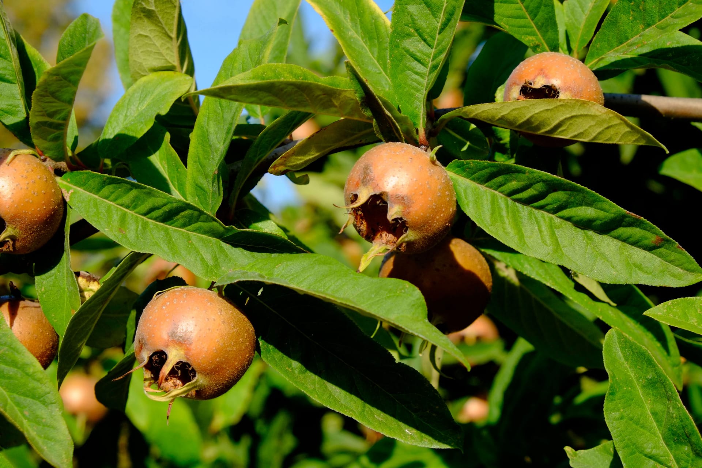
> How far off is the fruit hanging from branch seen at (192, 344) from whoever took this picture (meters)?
Around 0.300m
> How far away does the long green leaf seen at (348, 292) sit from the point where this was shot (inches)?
Around 10.8in
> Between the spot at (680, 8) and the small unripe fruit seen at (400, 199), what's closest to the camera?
The small unripe fruit seen at (400, 199)
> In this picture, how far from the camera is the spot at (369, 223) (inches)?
Around 12.4in
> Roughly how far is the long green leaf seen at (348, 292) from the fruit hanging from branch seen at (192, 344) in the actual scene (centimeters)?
Around 6.0cm
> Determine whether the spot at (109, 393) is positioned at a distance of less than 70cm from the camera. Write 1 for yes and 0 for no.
1
